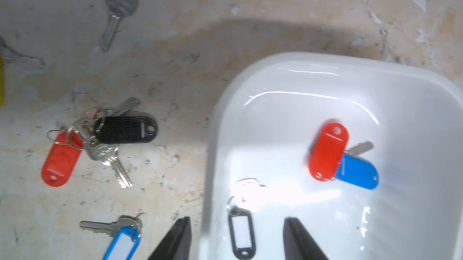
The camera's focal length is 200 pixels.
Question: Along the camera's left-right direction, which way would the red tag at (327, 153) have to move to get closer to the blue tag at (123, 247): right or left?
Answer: Left.

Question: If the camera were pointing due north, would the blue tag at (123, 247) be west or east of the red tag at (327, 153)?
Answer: West.

